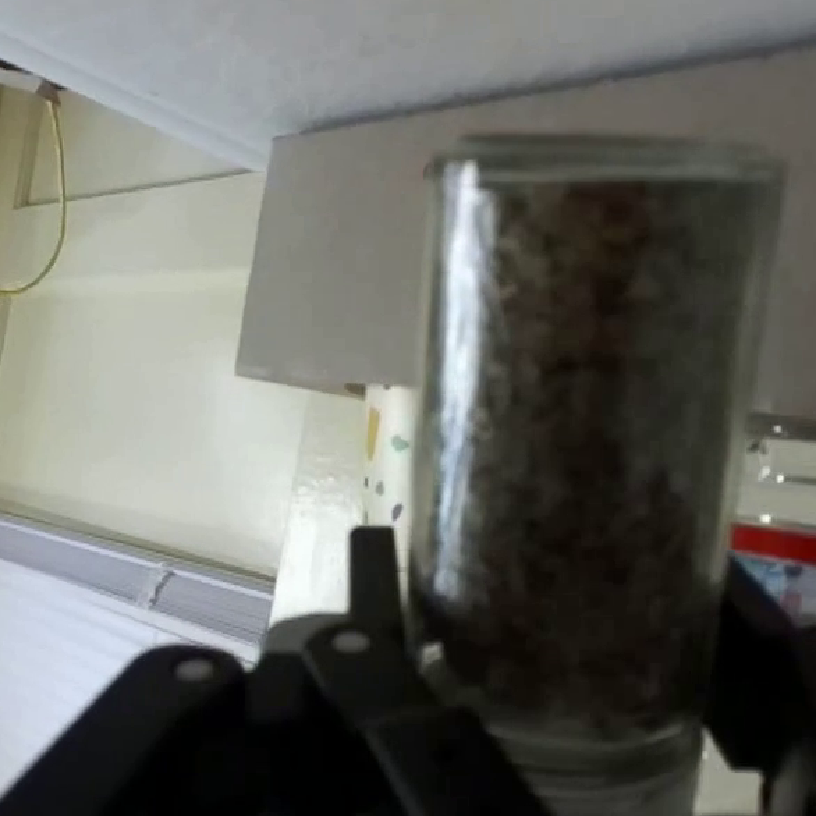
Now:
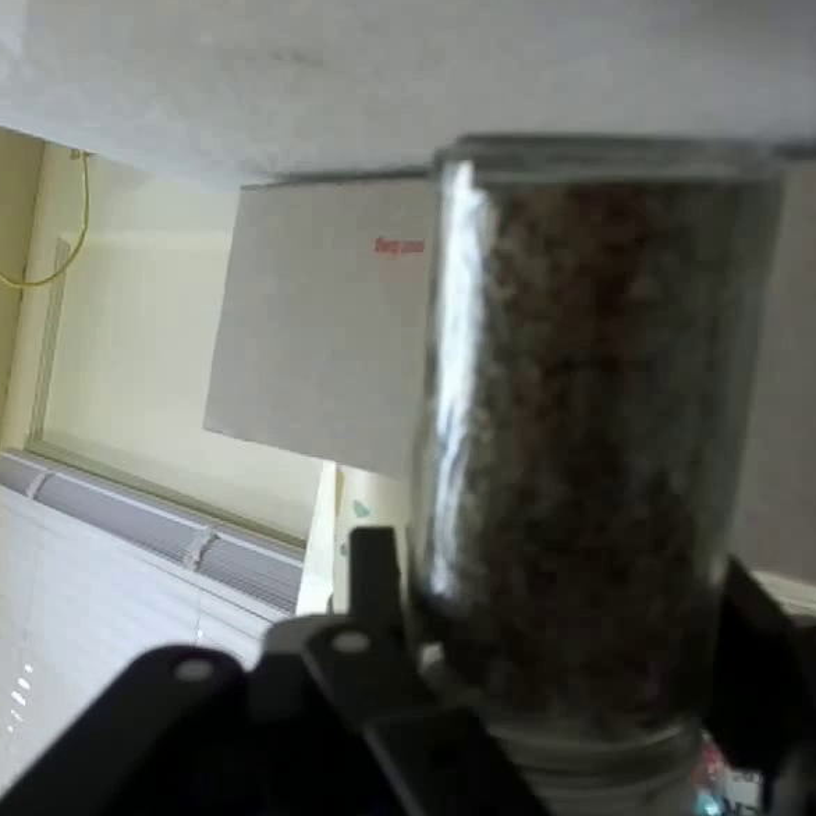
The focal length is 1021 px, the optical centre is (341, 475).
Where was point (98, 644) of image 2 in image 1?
[44, 695]
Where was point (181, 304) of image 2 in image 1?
[131, 346]
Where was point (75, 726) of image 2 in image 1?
on the gripper
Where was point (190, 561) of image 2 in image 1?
[144, 600]
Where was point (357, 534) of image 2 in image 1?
on the gripper
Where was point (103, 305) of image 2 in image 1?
[47, 352]
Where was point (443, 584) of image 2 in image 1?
moved
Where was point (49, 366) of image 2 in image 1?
out of view
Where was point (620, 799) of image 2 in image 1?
moved
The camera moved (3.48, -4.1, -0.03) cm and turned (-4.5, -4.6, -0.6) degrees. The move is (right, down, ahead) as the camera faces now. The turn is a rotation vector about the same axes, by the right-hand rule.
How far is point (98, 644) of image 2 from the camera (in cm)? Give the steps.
Same point in image 1: (44, 695)
Lens distortion: small
Corrected for the turn = (44, 695) rotated by (4.5, 4.6, 0.6) degrees = (133, 606)
Disparity in y = 606 − 644 = -38 px
Pixels from centre = 606 − 475 = 131 px
Depth = (focal length × move down − pixels from centre × move ahead) / disparity = (1021 × (-4.1) − 131 × (-0.03)) / (-38) = (-4186.1 − (-3.93)) / (-38) = -4182.17 / (-38) = 110.1 cm
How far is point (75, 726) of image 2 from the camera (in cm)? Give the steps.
Same point in image 1: it moves with the camera, so can't triangulate
Depth by eye ≈ 10.7 cm
